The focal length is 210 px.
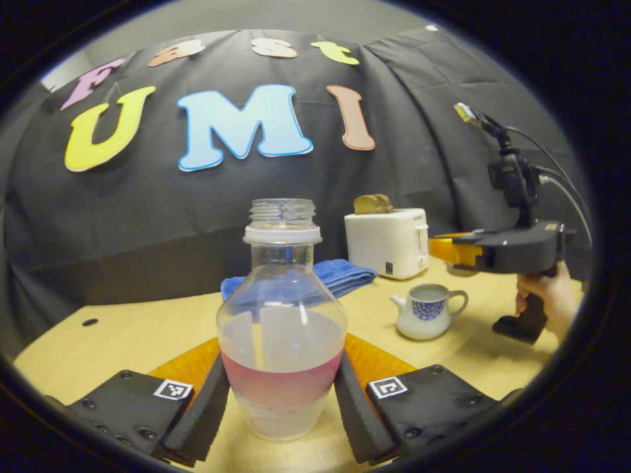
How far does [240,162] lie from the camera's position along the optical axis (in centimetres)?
50.3

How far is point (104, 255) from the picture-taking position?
374mm

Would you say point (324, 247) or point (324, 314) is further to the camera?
point (324, 247)

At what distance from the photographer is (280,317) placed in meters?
0.077

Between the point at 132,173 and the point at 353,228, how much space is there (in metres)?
0.662

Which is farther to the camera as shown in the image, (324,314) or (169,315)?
(169,315)

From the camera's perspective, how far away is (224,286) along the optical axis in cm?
45.3

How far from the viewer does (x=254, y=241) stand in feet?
0.283

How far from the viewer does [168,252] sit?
45.4 centimetres

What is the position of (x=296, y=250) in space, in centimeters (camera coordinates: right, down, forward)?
(-0.8, 0.7, 8.8)

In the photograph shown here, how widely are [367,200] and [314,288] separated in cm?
49.5

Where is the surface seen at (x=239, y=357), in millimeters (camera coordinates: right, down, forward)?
(-31, 61, 74)

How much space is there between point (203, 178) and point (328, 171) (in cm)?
35.5

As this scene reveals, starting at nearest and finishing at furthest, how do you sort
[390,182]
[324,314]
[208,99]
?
[324,314], [208,99], [390,182]

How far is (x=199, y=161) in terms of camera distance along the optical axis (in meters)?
0.461

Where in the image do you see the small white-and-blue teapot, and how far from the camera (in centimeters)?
[427, 313], 24.3 centimeters

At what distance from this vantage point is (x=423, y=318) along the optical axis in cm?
24.5

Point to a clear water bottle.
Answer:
[281,315]

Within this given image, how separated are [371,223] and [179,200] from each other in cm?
50.0
